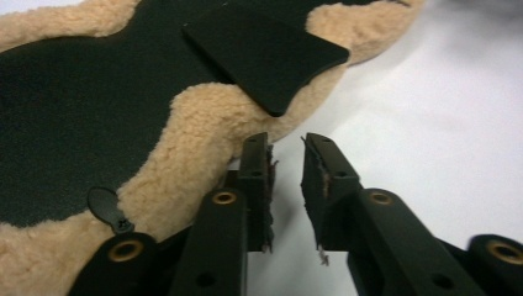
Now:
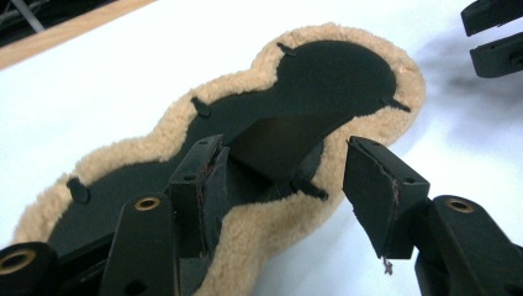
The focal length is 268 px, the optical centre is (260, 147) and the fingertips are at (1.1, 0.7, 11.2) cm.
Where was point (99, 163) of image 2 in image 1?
[6, 30]
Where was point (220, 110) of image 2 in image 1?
out of view
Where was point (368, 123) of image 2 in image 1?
[361, 12]
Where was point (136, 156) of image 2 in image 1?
[62, 26]
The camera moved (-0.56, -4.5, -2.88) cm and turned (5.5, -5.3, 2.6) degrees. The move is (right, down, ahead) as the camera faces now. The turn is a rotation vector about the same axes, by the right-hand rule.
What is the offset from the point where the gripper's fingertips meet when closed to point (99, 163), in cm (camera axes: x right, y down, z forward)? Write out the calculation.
Same point in image 1: (6, 30)
Lens distortion: small
With the camera's turn undone = (6, 30) rotated by (-5.5, 5.3, -2.6) degrees = (53, 77)
Disparity in y = 77 - 163 = -86 px
Pixels from centre = 77 - 147 = -70 px
Depth = (focal length × move down - pixels from centre × move ahead) / disparity = (268 × (-4.5) - (-70) × (-2.88)) / (-86) = (-1206 - 201.6) / (-86) = -1407.6 / (-86) = 16.4 cm
Right of the camera = (x - centre x) × depth / focal length = (99 - 260) × 16.4 / 268 = -9.9 cm
Down from the camera = (y - centre y) × depth / focal length = (163 - 147) × 16.4 / 268 = 1.0 cm
From the fingertips = (right, down, depth) - fingertips = (-9.9, 1.0, 16.4) - (1.1, 0.7, 11.2) = (-11.0, 0.3, 5.2) cm
Between the fingers? no
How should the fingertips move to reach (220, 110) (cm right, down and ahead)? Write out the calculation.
Same point in image 1: out of view, so can't triangulate
Depth ≈ 18.7 cm
Right of the camera = (x - centre x) × depth / focal length = (220 - 260) × 18.7 / 268 = -2.8 cm
Down from the camera = (y - centre y) × depth / focal length = (110 - 147) × 18.7 / 268 = -2.6 cm
From the fingertips = (right, down, depth) - fingertips = (-2.8, -2.6, 18.7) - (1.1, 0.7, 11.2) = (-3.9, -3.3, 7.5) cm
Between the fingers? no
